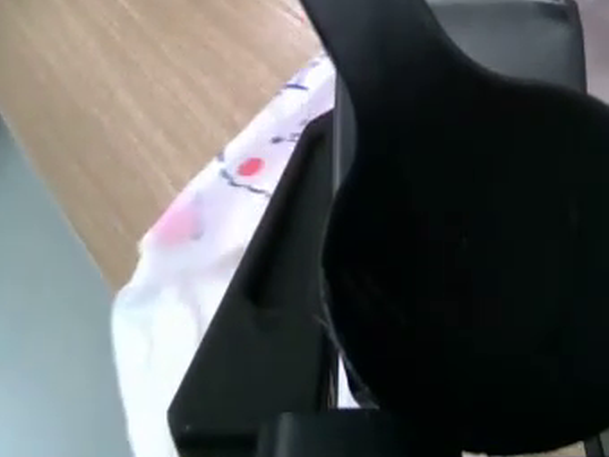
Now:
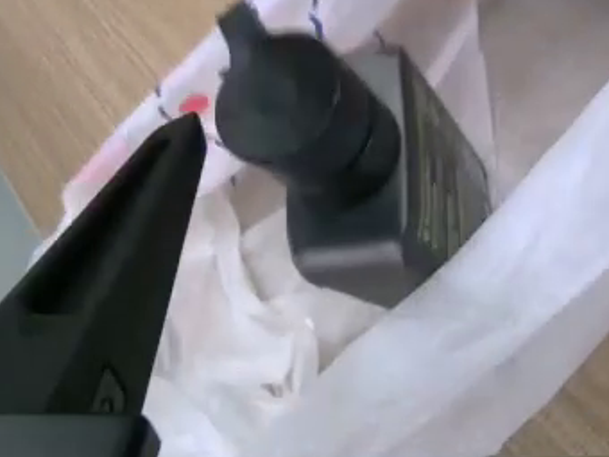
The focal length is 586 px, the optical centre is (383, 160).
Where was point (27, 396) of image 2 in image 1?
on the gripper
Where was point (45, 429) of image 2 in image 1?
on the gripper
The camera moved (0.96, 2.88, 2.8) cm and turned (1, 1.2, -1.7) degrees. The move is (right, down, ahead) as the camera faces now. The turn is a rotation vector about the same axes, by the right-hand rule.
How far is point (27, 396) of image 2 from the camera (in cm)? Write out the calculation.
In image 1: it moves with the camera, so can't triangulate
Depth ≈ 6.4 cm
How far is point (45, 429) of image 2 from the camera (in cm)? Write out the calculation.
In image 1: it moves with the camera, so can't triangulate
Depth ≈ 6.0 cm
